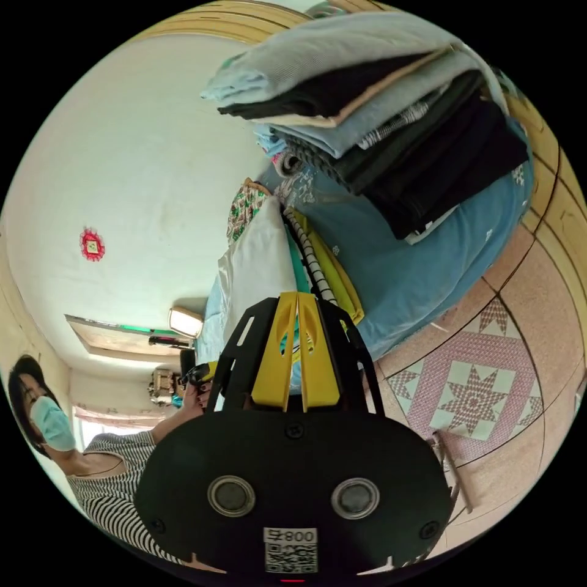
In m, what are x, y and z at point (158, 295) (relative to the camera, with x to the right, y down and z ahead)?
(-1.373, -0.029, 1.388)

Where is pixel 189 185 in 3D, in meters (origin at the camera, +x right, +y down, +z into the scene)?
(-0.621, -0.660, 0.758)

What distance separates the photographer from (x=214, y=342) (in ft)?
4.18

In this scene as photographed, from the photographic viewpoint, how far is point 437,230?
0.642 feet

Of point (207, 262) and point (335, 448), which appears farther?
point (207, 262)

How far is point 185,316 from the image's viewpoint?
67.79 inches

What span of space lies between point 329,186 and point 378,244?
21.0cm

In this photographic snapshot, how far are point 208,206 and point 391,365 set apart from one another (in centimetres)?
140.4

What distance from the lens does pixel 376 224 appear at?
0.938ft

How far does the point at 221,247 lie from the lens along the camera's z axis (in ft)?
4.07

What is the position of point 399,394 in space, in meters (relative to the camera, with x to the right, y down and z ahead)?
(0.526, 0.481, 0.688)

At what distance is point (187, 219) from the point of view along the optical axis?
93.4cm

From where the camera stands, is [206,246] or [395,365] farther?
[206,246]

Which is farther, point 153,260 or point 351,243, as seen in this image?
point 153,260

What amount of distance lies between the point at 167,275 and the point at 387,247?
161.6 cm

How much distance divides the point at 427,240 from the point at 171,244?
1427 millimetres

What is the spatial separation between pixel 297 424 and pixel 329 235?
377mm

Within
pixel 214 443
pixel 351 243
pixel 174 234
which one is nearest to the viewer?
pixel 214 443

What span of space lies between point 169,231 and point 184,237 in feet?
0.39

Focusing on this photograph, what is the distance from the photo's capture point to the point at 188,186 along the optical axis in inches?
29.89

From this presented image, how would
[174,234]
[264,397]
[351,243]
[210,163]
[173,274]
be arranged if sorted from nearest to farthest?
[264,397]
[351,243]
[210,163]
[174,234]
[173,274]

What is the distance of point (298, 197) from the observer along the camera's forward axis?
455mm

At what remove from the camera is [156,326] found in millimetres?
1735
